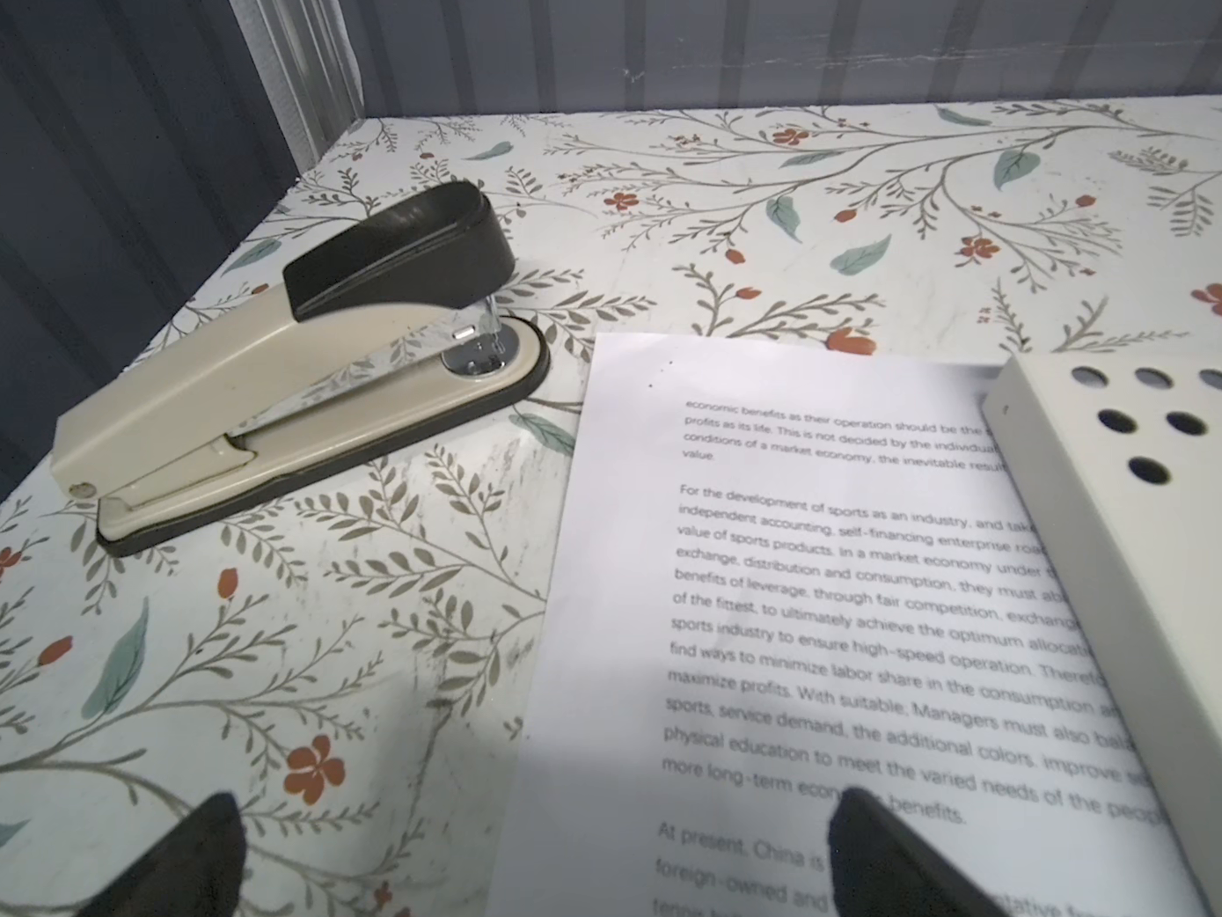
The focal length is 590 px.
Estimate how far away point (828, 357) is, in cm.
20.0
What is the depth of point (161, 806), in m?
0.141
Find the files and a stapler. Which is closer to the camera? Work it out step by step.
Files: pixel (830, 597), depth: about 15.1 cm
Stapler: pixel (294, 369), depth: about 17.5 cm
Comparison: 15.1 < 17.5
Closer to the camera: files
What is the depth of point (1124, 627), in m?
0.126
